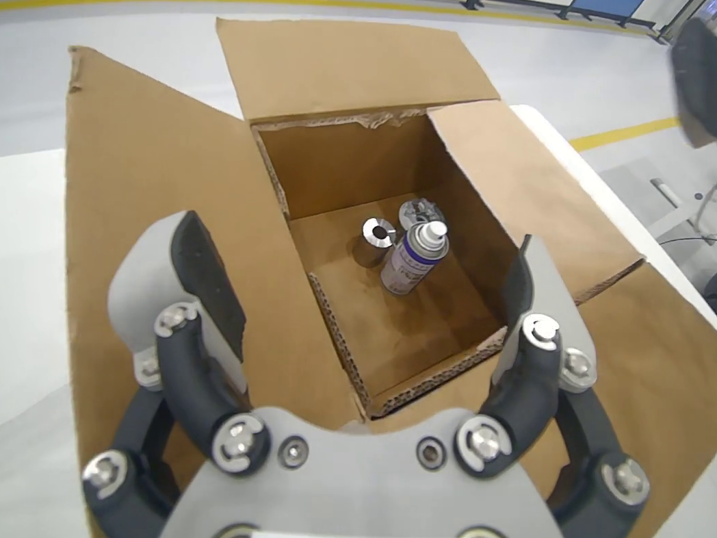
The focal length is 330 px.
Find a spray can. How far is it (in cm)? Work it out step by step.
Pixel: (423, 246)
Endpoints: (400, 241), (430, 270)
Size in the image = sqrt((430 - 400)^2 + (270 - 241)^2) = 42 px
Actual size: about 4.1 cm
Distance from the camera = focal length * actual size / size in the image = 330 * 4.1 / 42 = 32.2 cm
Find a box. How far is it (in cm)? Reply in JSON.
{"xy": [362, 118], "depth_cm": 32.4}
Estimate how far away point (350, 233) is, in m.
0.425
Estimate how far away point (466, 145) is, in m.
0.337
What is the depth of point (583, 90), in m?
2.578
